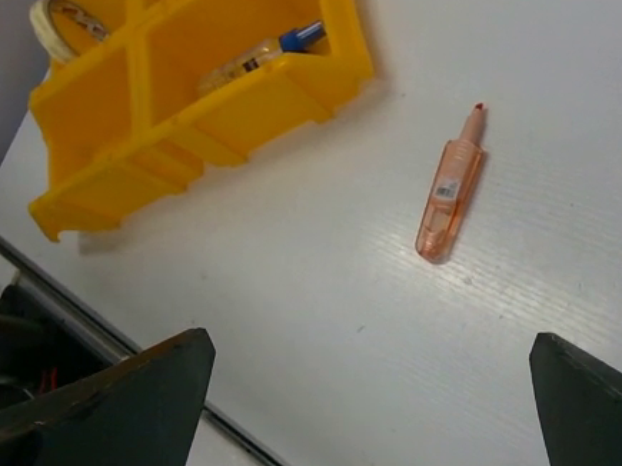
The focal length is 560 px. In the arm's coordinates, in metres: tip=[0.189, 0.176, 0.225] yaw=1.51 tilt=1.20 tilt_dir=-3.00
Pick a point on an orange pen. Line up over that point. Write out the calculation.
Orange pen: at (461, 157)
Where the gripper would land: (547, 394)
Error right in the picture: about -0.043 m
Error up in the picture: about 0.156 m
Picture right, in the arm's axes = (cos(yaw), sin(yaw)) = (cos(1.51), sin(1.51)) = (0.061, 0.998)
Picture up, in the arm's axes = (-sin(yaw), cos(yaw)) = (-0.998, 0.061)
Move = error right * picture right + error up * picture up = -0.043 * (0.061, 0.998) + 0.156 * (-0.998, 0.061) = (-0.158, -0.033) m
Goal = tip + move = (0.189, 0.176) + (-0.158, -0.033) = (0.031, 0.143) m
Length of the move = sqrt((-0.158)^2 + (-0.033)^2) = 0.161 m
Lined up before the move (within 0.02 m)? 0.161 >= 0.02, so no
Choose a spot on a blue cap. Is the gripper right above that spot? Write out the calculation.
Blue cap: at (296, 40)
Where the gripper would land: (547, 394)
Error right in the picture: about -0.173 m
Error up in the picture: about 0.284 m
Picture right, in the arm's axes = (cos(yaw), sin(yaw)) = (cos(1.51), sin(1.51)) = (0.061, 0.998)
Picture up, in the arm's axes = (-sin(yaw), cos(yaw)) = (-0.998, 0.061)
Move = error right * picture right + error up * picture up = -0.173 * (0.061, 0.998) + 0.284 * (-0.998, 0.061) = (-0.294, -0.155) m
Goal = tip + move = (0.189, 0.176) + (-0.294, -0.155) = (-0.105, 0.021) m
Length of the move = sqrt((-0.294)^2 + (-0.155)^2) = 0.332 m
Lined up (within 0.02 m)? 0.332 >= 0.02, so no
